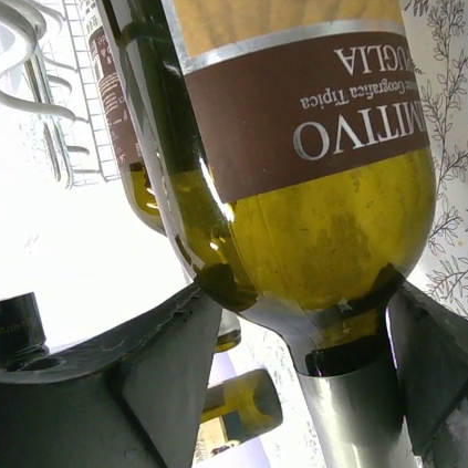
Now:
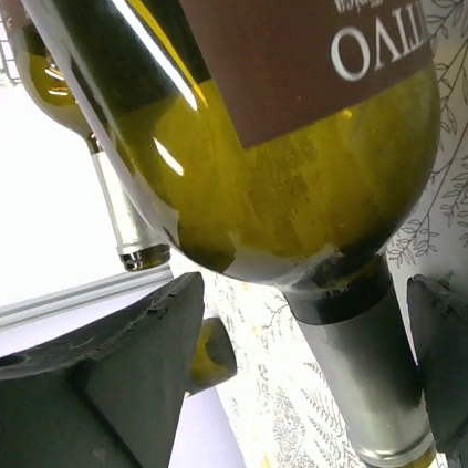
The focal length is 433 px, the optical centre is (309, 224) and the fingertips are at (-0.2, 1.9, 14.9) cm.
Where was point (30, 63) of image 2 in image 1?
[132, 181]
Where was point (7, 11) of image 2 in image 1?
[121, 148]
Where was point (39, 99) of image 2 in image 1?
[137, 207]
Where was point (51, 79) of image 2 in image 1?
[150, 195]
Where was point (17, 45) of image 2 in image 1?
[123, 169]
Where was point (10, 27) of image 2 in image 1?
[123, 160]
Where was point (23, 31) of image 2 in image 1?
[132, 162]
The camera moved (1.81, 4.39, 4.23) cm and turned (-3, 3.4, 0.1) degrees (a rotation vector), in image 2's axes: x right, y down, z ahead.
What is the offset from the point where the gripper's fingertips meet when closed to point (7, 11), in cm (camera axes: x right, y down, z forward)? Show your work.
Match in image 1: (121, 148)
Lens distortion: small
Without the rotation = (121, 148) rotated by (3, -3.4, -0.1) degrees = (87, 122)
Disparity in y = 122 − 11 = 111 px
Pixels from centre = 122 − 224 = -102 px
Depth = (focal length × move down − pixels from centre × move ahead) / disparity = (433 × 4.39 − (-102) × 4.23) / 111 = (1900.87 − (-431.46)) / 111 = 2332.33 / 111 = 21.0 cm
Right of the camera ≈ -14.9 cm
Down from the camera ≈ -10.5 cm
From the fingertips = (right, down, depth) − fingertips = (-14.9, -10.5, 21.0) − (-0.2, 1.9, 14.9) = (-14.7, -12.4, 6.1) cm
Would closing now pinch that exact spot? no
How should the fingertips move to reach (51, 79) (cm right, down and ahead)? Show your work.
Match in image 1: (150, 195)
Lens distortion: small
Without the rotation = (150, 195) rotated by (3, -3.4, -0.1) degrees = (119, 171)
Disparity in y = 171 − 79 = 92 px
Pixels from centre = 171 − 224 = -53 px
Depth = (focal length × move down − pixels from centre × move ahead) / disparity = (433 × 4.39 − (-53) × 4.23) / 92 = (1900.87 − (-224.19)) / 92 = 2125.06 / 92 = 23.1 cm
Right of the camera ≈ -14.0 cm
Down from the camera ≈ -7.8 cm
From the fingertips = (right, down, depth) − fingertips = (-14.0, -7.8, 23.1) − (-0.2, 1.9, 14.9) = (-13.8, -9.7, 8.2) cm
Would closing now pinch that exact spot? no
